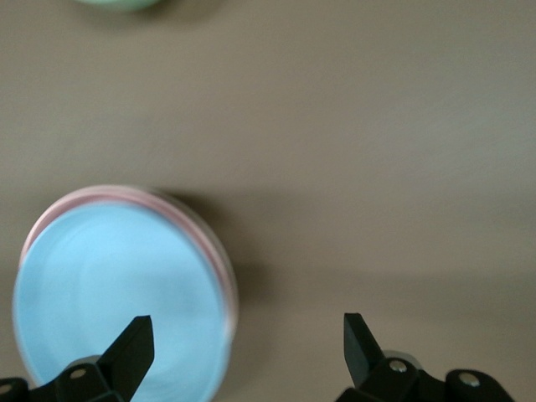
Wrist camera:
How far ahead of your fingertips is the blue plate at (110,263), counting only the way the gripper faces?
about 12.2 centimeters
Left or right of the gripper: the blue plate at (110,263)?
left
